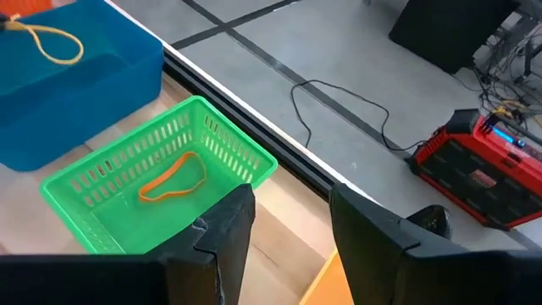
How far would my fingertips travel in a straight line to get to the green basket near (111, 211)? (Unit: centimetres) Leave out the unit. 21.1
